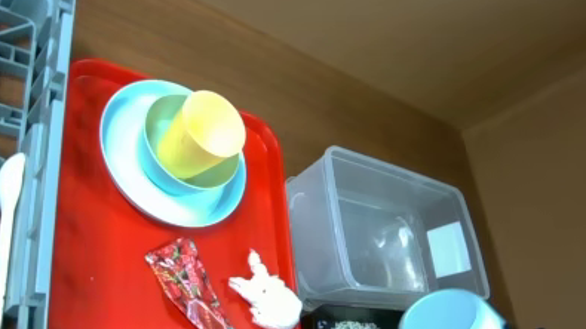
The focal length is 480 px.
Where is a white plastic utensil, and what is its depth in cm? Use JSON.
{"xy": [9, 181], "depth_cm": 39.6}
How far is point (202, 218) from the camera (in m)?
0.54
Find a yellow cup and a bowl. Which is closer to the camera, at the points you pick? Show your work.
Yellow cup: at (203, 140), depth ≈ 48.0 cm
Bowl: at (217, 177), depth ≈ 53.1 cm
Compare the depths: 48.0 < 53.1
Closer: yellow cup
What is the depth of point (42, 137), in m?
0.40
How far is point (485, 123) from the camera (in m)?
1.06
